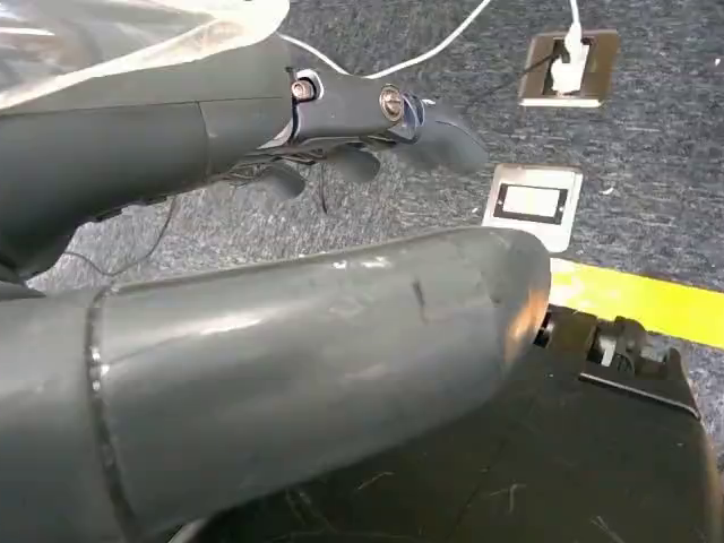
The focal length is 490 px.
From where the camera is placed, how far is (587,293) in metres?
0.60

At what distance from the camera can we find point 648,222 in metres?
0.59

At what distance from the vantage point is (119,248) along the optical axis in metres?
0.95

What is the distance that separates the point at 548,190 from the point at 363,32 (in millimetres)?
470

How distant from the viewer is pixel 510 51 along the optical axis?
749 millimetres

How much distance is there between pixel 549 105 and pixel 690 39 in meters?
0.19

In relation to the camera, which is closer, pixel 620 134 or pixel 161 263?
pixel 620 134

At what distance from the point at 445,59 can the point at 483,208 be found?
28.1 centimetres

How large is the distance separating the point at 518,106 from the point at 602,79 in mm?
114

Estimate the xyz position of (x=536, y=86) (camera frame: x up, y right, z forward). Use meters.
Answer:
(0.269, 0.254, 0.709)

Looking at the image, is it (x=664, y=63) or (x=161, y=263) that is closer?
(x=664, y=63)

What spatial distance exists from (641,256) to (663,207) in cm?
6.8

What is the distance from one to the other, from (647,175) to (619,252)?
0.11m

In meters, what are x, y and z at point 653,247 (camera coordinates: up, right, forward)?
(0.029, 0.348, 0.576)

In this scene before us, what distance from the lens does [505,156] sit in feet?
2.27

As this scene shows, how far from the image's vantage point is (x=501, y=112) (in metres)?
0.72

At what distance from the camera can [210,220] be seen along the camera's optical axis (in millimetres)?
887

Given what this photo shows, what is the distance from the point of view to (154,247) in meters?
0.92

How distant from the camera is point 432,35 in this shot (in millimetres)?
819

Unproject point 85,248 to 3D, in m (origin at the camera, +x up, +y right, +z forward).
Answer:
(0.047, -0.561, 0.989)
